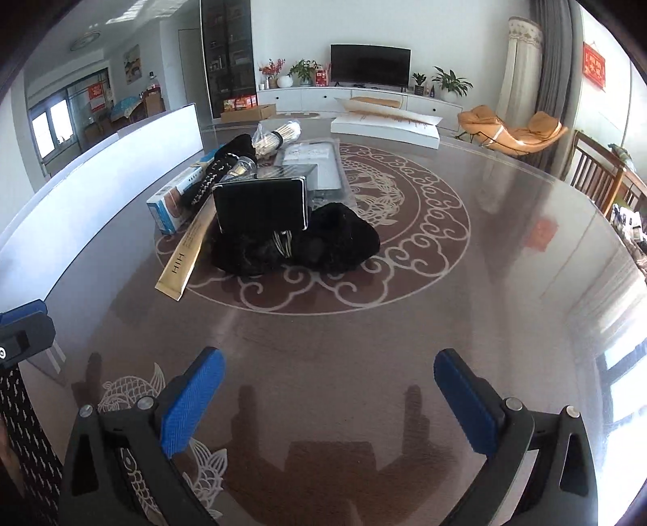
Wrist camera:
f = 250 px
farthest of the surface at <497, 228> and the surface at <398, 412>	The surface at <497, 228>.
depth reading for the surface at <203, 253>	8 inches.
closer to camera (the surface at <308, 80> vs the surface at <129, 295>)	The surface at <129, 295>.
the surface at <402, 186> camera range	11 inches.
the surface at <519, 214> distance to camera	10 inches.
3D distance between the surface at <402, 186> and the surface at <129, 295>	12 inches.
